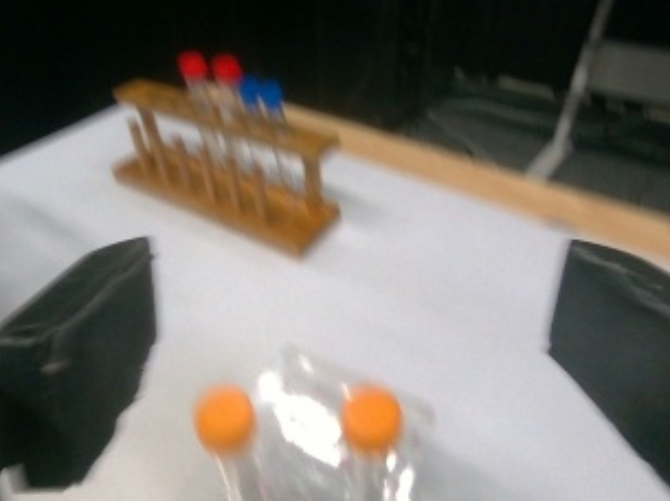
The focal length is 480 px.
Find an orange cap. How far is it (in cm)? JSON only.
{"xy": [225, 418], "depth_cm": 16.4}
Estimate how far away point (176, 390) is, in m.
0.31
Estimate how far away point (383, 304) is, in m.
0.36
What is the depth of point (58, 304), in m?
0.07
